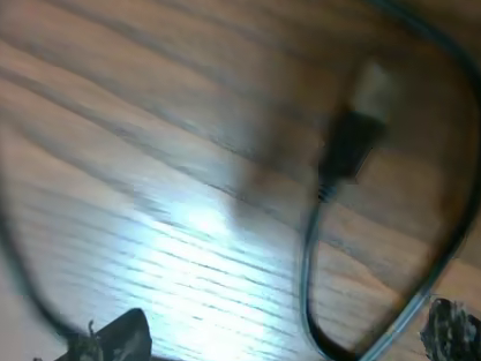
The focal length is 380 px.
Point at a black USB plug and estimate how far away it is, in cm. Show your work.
Position in the image: (359, 125)
Opposite edges: (319, 196), (387, 76)
Apparent size = √((387 − 319)² + (196 − 76)²) = 138 px
Physical size ≈ 4.4 cm
Depth = focal length × physical size / apparent size = 380 × 4.4 / 138 = 12.1 cm
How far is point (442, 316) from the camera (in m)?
0.09
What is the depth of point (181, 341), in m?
0.15
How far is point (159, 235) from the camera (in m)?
0.14
